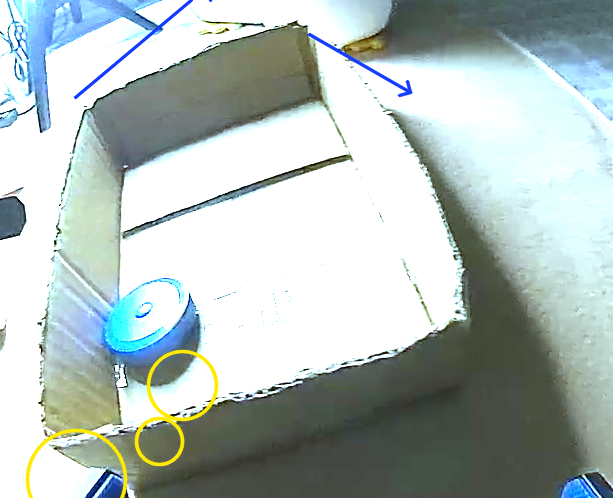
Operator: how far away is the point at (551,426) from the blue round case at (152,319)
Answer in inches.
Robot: 7.6 in.
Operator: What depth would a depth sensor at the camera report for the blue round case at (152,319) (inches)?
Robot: 9.7 in.
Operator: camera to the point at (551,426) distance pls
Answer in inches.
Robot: 7.5 in.
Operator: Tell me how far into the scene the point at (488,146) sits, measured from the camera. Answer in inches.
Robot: 12.1 in.
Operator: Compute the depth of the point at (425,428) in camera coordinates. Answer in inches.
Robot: 8.0 in.
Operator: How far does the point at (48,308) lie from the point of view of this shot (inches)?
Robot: 8.2 in.
